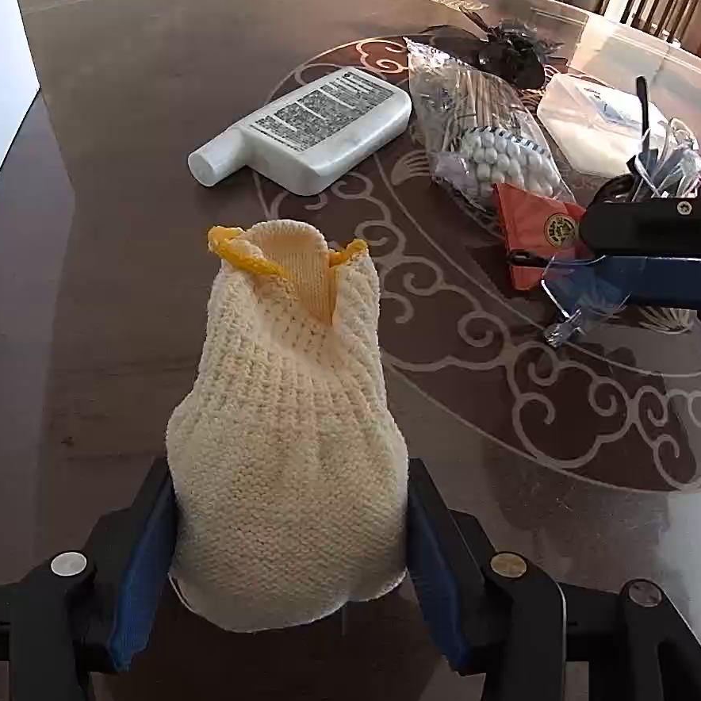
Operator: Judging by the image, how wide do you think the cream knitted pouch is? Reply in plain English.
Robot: Just about 0.051 m.
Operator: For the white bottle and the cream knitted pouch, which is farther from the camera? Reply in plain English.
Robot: The white bottle.
